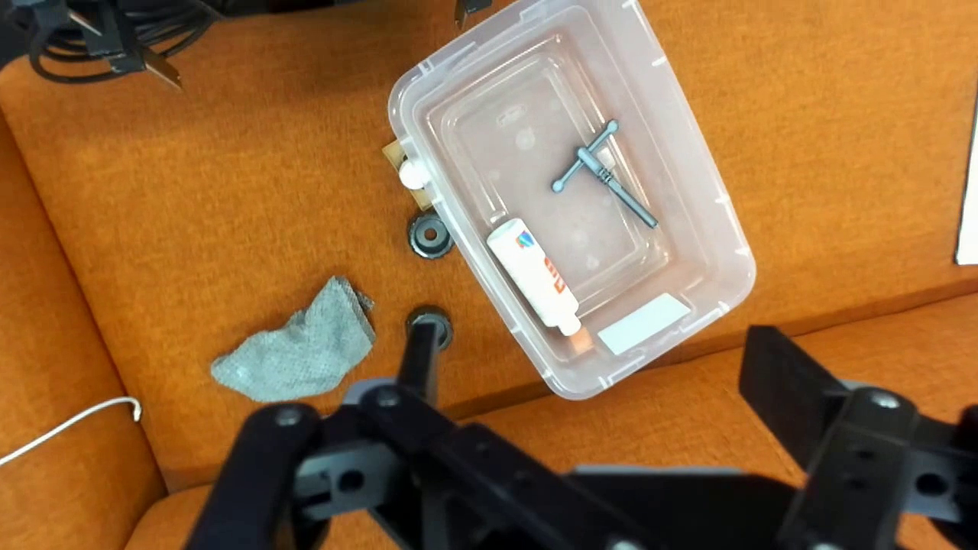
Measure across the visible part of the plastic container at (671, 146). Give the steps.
Physical size ≈ 28.2 cm
Edge pixels: (457, 246), (698, 130)
Size in pixels = √((698 - 457)² + (246 - 130)²) = 267 px
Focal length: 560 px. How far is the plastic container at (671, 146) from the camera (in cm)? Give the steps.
Depth = focal length × physical size / size in pixels = 560 × 28.2 / 267 = 59.1 cm
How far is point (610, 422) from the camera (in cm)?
68.8
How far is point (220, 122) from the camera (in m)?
0.633
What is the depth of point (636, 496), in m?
0.091
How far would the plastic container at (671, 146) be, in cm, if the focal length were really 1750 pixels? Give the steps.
Depth = focal length × physical size / size in pixels = 1750 × 28.2 / 267 = 184.8 cm
